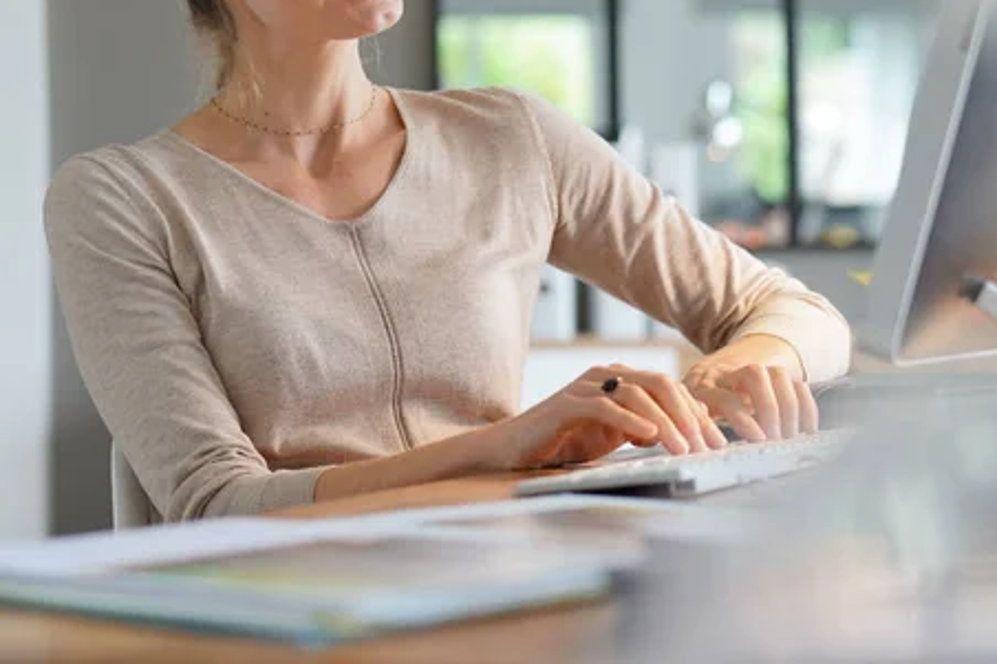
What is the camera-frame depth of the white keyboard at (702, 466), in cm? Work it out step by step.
Edge pixels: (515, 496), (836, 449)
Physical size across the view ≈ 17.4 cm
Size in pixels = sqrt((836 - 515)^2 + (496 - 449)^2) = 324 px
Focal length ≈ 1760 px
Depth = focal length * physical size / size in pixels = 1760 * 17.4 / 324 = 94.5 cm
